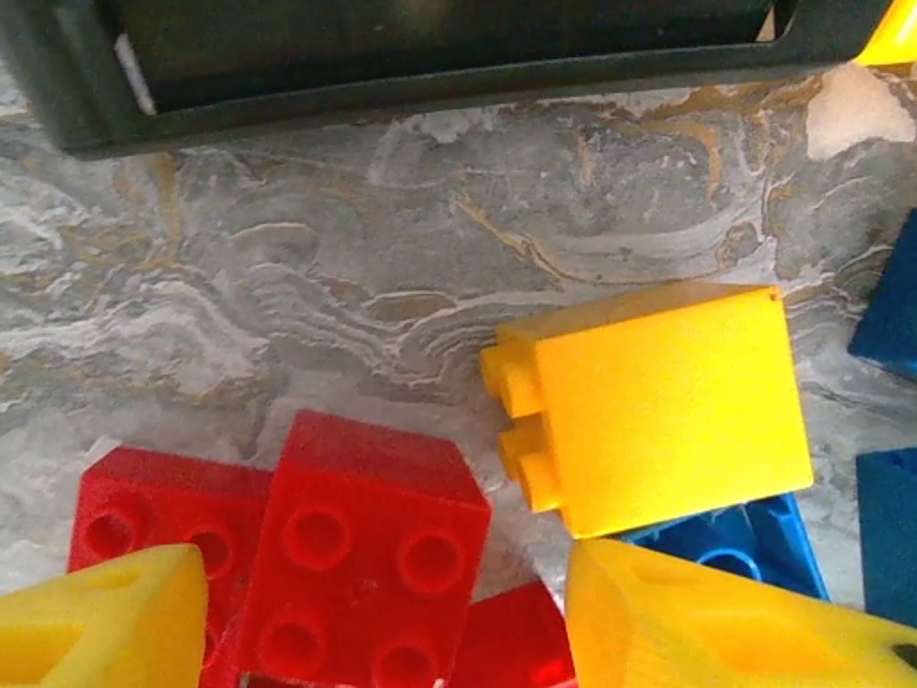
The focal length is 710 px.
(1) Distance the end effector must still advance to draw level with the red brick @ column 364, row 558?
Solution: 0.2 in.
